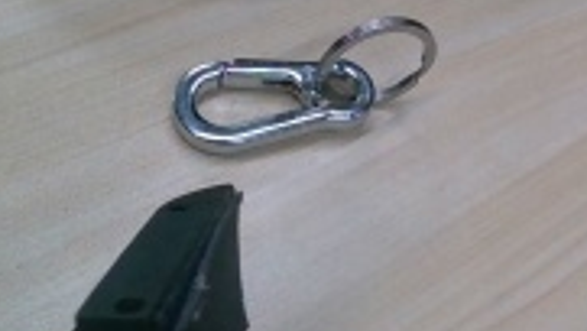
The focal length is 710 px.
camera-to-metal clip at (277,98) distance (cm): 18
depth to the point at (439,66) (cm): 19
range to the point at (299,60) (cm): 18
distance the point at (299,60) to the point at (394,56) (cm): 3
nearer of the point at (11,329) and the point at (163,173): point at (11,329)
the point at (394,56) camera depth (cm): 19
